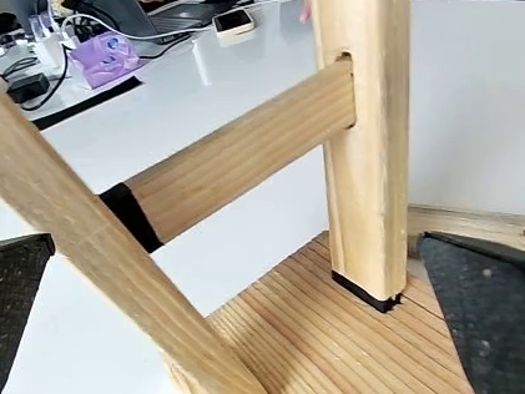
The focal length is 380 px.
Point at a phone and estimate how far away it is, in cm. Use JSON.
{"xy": [230, 24], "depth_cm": 82.5}
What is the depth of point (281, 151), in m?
0.15
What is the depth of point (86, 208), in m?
0.11
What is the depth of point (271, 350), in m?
0.20
